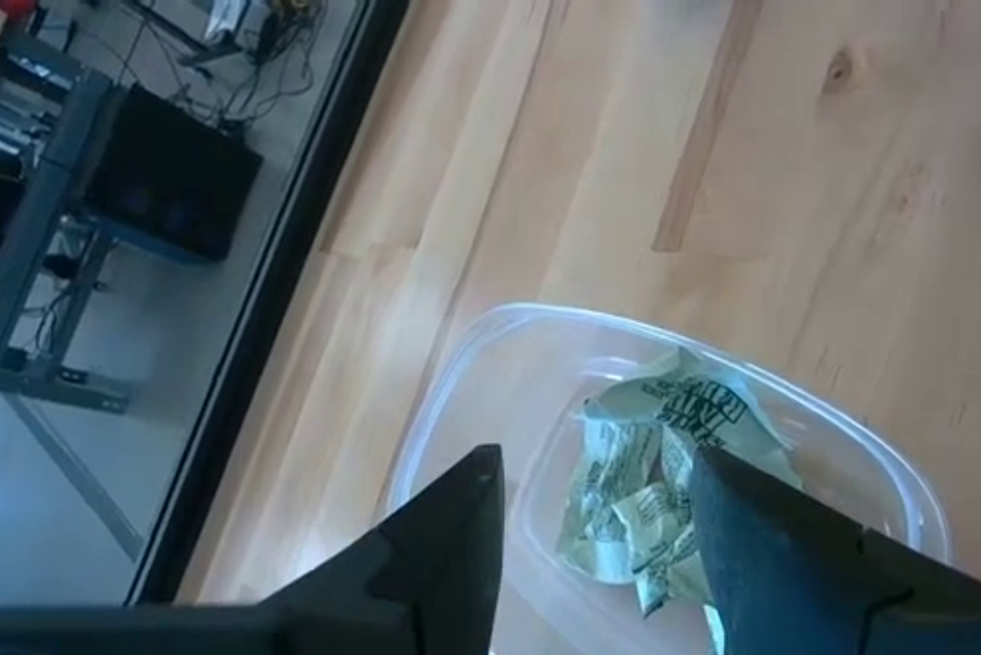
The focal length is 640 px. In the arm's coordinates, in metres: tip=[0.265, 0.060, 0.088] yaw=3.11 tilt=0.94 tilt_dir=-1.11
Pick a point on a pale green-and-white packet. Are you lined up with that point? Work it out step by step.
Pale green-and-white packet: at (647, 523)
Going straight down, the gripper lands at: (752, 547)
Offset right in the picture: about -0.025 m
Offset up in the picture: about 0.007 m
Picture right, in the arm's axes = (cos(yaw), sin(yaw)) = (cos(3.11), sin(3.11)) = (-1.000, 0.032)
Picture up, in the arm's axes = (-sin(yaw), cos(yaw)) = (-0.032, -1.000)
Move = offset right * picture right + offset up * picture up = -0.025 * (-1.000, 0.032) + 0.007 * (-0.032, -1.000) = (0.025, -0.008) m
New position = tip + move = (0.265, 0.060) + (0.025, -0.008) = (0.290, 0.052) m
Length of the move = sqrt(0.025^2 + (-0.008)^2) = 0.026 m
Lined up (within 0.02 m)? 0.026 >= 0.02, so no
